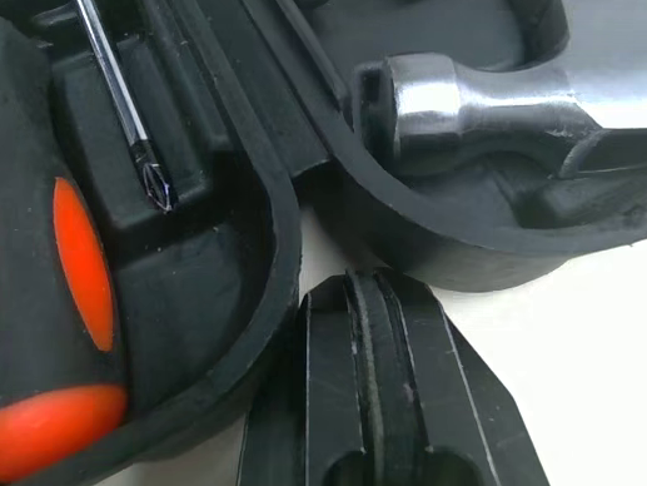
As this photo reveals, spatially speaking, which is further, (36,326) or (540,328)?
(540,328)

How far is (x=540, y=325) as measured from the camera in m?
0.097

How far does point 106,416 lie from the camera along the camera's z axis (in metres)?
0.074

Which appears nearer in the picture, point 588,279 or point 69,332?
point 69,332

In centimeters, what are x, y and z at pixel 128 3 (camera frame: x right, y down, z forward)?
(-4.5, -5.5, 11.2)

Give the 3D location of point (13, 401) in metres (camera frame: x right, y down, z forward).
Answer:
(-0.042, 0.021, 0.067)

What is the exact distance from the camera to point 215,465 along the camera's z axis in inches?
3.78

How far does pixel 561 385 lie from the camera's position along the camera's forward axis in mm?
92

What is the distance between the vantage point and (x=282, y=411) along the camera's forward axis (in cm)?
6.3

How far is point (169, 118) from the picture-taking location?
0.333ft

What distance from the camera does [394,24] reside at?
10.7 centimetres

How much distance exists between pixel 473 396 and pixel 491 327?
3.9 centimetres

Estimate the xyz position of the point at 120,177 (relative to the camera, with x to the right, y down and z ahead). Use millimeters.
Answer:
(-40, -13, 98)

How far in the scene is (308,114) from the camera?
8.4 centimetres

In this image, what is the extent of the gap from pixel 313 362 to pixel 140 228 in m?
0.049

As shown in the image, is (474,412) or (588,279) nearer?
(474,412)

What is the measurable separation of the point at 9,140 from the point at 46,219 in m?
0.017

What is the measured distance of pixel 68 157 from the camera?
10.1 cm

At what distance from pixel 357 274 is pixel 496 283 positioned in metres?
0.026

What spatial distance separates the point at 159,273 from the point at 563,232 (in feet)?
0.246
